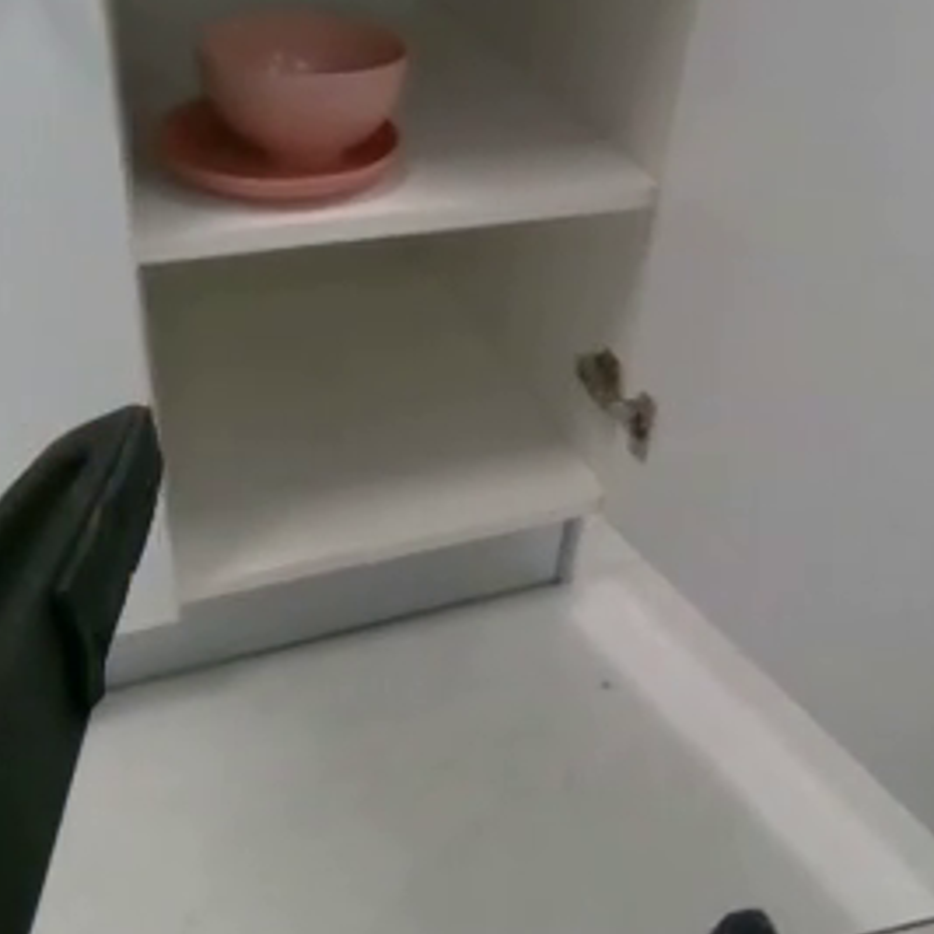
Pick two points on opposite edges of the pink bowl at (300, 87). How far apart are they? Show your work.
Actual span ~ 12.8 cm
Opposite edges: (204, 87), (400, 87)
Span in pixels = 400 - 204 = 196 px
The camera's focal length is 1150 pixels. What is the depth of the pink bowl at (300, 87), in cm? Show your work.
Distance from the camera = focal length * actual span / span in pixels = 1150 * 12.8 / 196 = 75.1 cm
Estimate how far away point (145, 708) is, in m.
0.906
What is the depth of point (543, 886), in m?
0.836
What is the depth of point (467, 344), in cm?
110.8
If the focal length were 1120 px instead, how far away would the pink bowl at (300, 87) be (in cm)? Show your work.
Distance from the camera = focal length * actual span / span in pixels = 1120 * 12.8 / 196 = 73.1 cm
